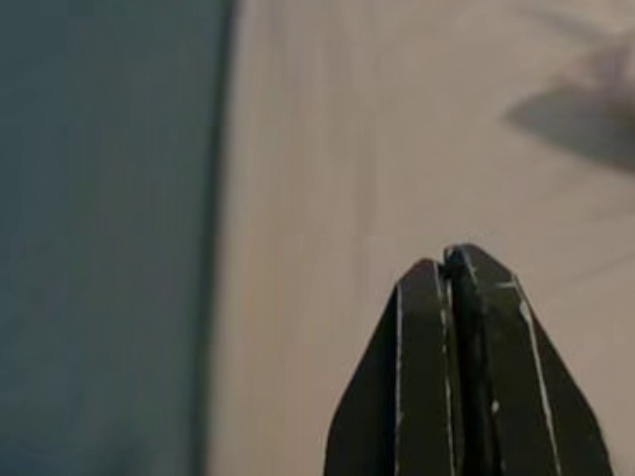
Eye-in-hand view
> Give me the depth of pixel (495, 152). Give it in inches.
Roughly 20.5 inches.
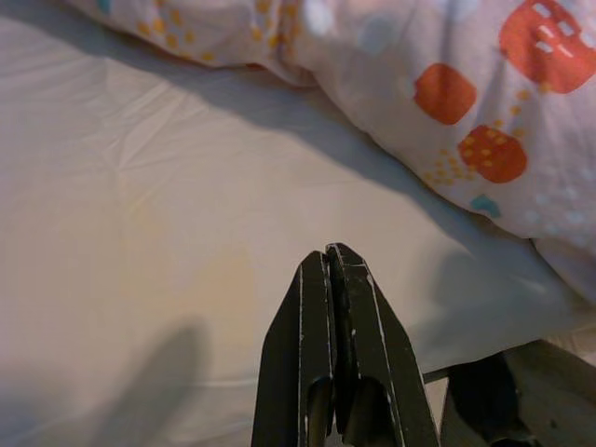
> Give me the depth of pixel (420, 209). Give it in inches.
Roughly 9.5 inches.
